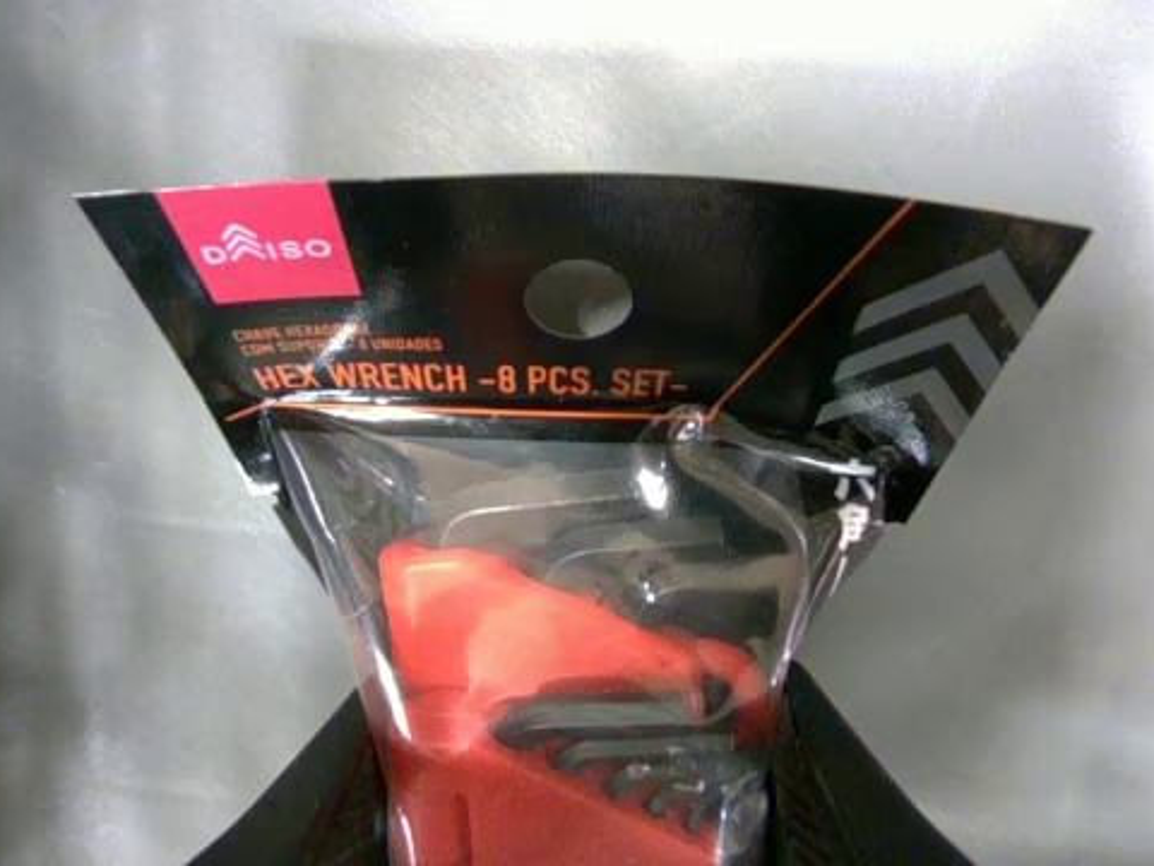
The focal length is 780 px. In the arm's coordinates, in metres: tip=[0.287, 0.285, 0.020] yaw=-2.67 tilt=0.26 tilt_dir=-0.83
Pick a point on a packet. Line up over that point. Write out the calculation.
Packet: at (575, 446)
Where the gripper would land: (578, 710)
Error right in the picture ~ 0.001 m
Error up in the picture ~ 0.037 m
Picture right, in the arm's axes = (cos(yaw), sin(yaw)) = (cos(-2.67), sin(-2.67)) = (-0.891, -0.454)
Picture up, in the arm's axes = (-sin(yaw), cos(yaw)) = (0.454, -0.891)
Move = error right * picture right + error up * picture up = 0.001 * (-0.891, -0.454) + 0.037 * (0.454, -0.891) = (0.016, -0.033) m
Target = tip + move = (0.287, 0.285) + (0.016, -0.033) = (0.303, 0.252) m
Distance to move = sqrt(0.016**2 + (-0.033)**2) = 0.037 m
Lined up already (within 0.02 m)? 0.037 >= 0.02, so no
